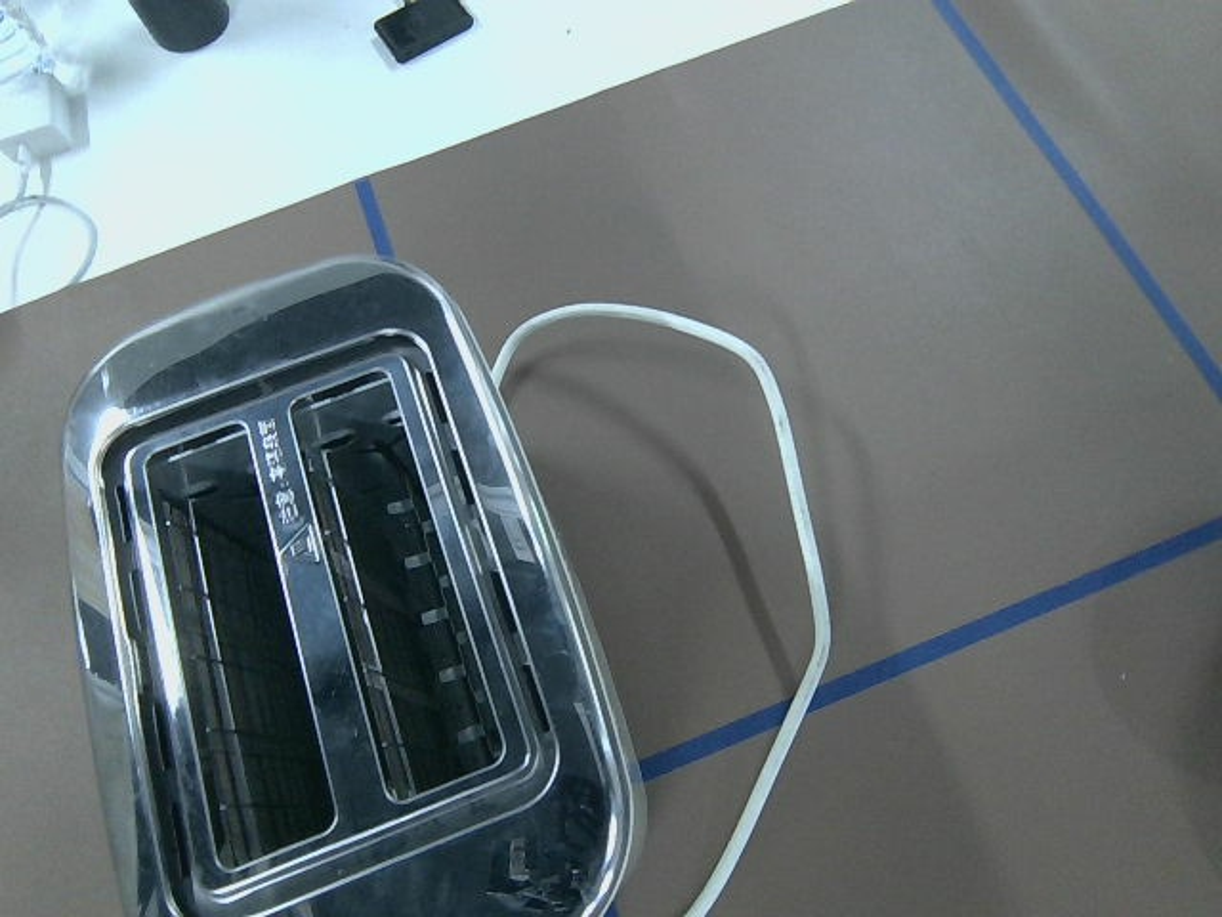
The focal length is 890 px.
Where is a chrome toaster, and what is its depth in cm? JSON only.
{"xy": [354, 711], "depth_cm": 27.2}
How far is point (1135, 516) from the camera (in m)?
0.458
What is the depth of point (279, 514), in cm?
29.8
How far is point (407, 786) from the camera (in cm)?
27.2
